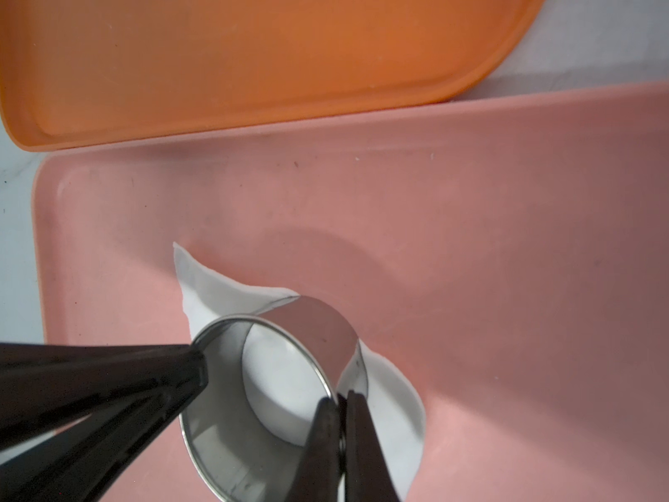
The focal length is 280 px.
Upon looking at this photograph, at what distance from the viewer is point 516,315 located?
3.73 inches

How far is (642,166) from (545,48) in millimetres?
43

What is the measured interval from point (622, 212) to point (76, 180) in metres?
0.268

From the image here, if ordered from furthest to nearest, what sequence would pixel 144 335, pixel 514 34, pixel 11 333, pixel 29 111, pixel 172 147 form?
pixel 11 333 → pixel 29 111 → pixel 144 335 → pixel 172 147 → pixel 514 34

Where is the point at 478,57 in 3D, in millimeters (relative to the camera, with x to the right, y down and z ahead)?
(48, -60, 92)

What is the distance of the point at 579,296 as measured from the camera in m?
0.087

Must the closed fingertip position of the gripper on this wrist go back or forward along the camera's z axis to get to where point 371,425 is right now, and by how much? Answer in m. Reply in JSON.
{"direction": "back", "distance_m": 0.018}

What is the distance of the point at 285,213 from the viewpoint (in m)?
0.125

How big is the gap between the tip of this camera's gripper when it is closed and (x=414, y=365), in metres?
0.033

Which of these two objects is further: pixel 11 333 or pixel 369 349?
pixel 11 333

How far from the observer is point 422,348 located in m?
0.108

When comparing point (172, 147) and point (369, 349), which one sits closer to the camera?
point (369, 349)

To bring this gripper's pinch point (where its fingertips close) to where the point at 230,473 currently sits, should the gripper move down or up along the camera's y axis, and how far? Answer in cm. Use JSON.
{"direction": "down", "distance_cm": 3.1}

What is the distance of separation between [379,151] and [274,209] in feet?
0.171

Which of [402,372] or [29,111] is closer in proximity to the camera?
[402,372]

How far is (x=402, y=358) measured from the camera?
111 millimetres

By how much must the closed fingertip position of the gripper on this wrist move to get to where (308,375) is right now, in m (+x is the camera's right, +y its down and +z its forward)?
(-0.014, 0.000, 0.027)

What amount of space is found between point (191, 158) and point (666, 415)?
20.3 cm

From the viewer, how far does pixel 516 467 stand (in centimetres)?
9.9

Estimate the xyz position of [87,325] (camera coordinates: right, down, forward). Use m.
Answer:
(-0.162, 0.045, 0.189)

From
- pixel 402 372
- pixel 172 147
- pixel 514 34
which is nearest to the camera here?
pixel 514 34

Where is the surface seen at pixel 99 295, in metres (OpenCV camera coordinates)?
(-0.148, 0.026, 0.181)

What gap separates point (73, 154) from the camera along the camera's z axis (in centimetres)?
17.6

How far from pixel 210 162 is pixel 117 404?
0.098 metres

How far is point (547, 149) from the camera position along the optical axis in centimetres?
8.7

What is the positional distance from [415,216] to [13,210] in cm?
28.3

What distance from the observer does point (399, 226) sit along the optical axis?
10.7cm
